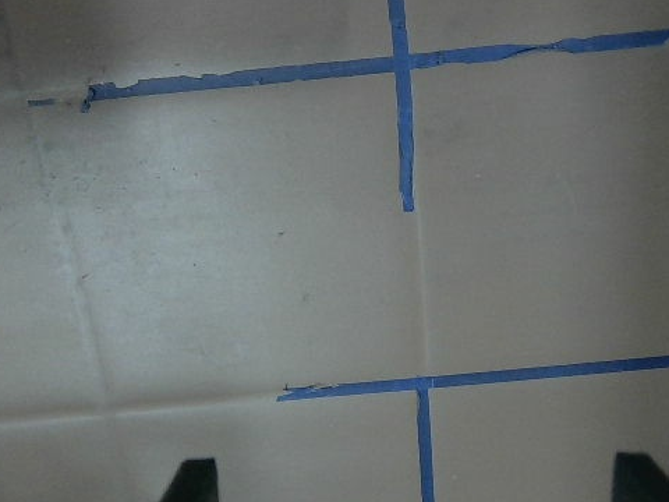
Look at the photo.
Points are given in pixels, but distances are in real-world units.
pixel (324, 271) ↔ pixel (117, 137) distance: 6.7 inches
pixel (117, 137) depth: 17.6 inches
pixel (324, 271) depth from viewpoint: 18.7 inches
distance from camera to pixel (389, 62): 16.8 inches
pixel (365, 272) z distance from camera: 18.6 inches
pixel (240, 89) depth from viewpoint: 17.1 inches
